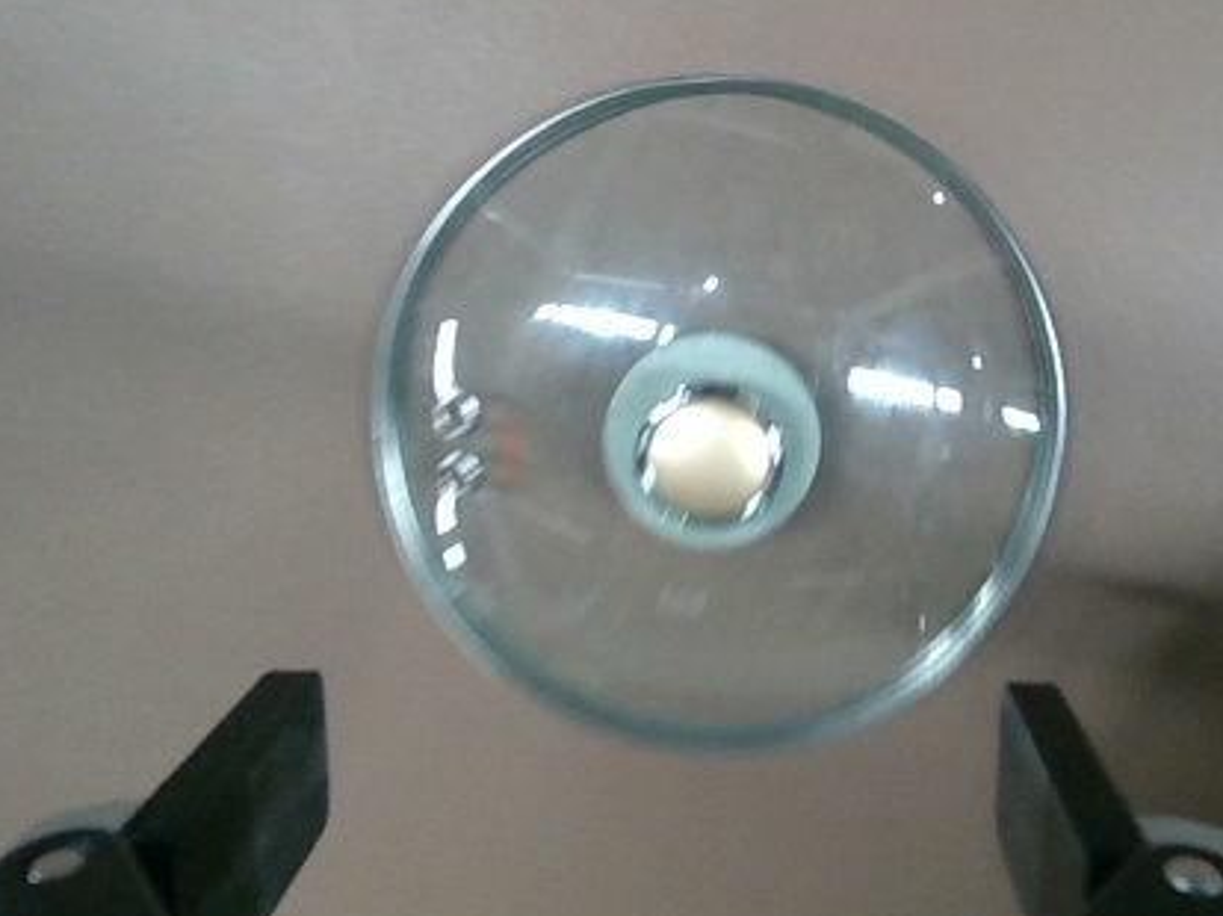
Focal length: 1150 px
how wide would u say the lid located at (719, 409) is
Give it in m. The lid located at (719, 409) has a width of 0.241m.
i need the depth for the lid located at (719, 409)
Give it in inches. The camera sees the lid located at (719, 409) at a depth of 14.4in.
